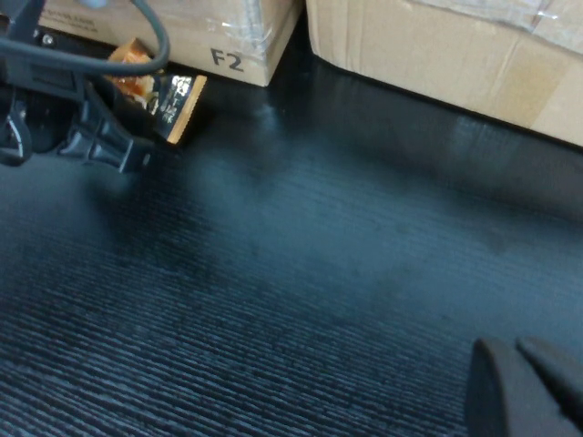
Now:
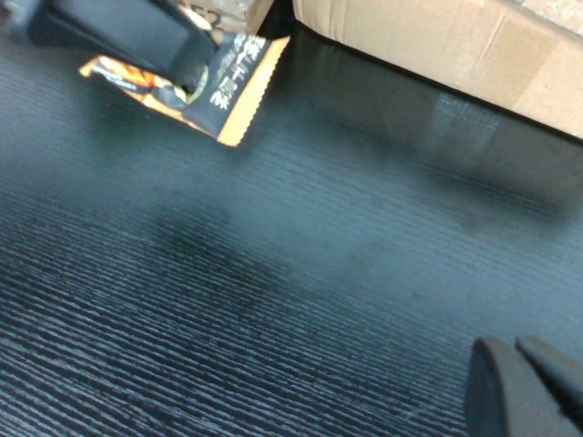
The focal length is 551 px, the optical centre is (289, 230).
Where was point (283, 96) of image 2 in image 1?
[305, 130]
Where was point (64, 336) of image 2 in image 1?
[108, 371]
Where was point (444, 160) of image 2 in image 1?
[466, 182]
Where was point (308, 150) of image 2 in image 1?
[331, 180]
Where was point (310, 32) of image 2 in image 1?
[327, 65]
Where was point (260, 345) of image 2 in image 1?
[294, 373]
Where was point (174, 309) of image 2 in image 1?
[210, 341]
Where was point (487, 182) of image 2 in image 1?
[510, 202]
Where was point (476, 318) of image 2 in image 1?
[507, 338]
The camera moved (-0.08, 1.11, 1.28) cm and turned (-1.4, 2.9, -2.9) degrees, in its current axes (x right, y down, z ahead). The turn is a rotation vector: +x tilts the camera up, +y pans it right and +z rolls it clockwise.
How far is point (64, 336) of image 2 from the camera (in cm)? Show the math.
In image 1: (108, 371)
Lens distortion: small
Corrected for the turn = (108, 371) rotated by (1.4, -2.9, 2.9) degrees = (71, 349)
Disparity in y = 349 − 336 = 13 px
Pixels from centre = 349 − 230 = 119 px
Depth = (focal length × move down − pixels from centre × move ahead) ÷ disparity = (551 × 1.11 − 119 × 1.28) ÷ 13 = (611.61 − 152.32) ÷ 13 = 459.29 ÷ 13 = 35.3 cm
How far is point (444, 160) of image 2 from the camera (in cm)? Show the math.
In image 1: (466, 182)
Lens distortion: small
Corrected for the turn = (466, 182) rotated by (1.4, -2.9, 2.9) degrees = (439, 177)
Disparity in y = 177 − 160 = 17 px
Pixels from centre = 177 − 230 = -53 px
Depth = (focal length × move down − pixels from centre × move ahead) ÷ disparity = (551 × 1.11 − (-53) × 1.28) ÷ 17 = (611.61 − (-67.84)) ÷ 17 = 679.45 ÷ 17 = 40.0 cm
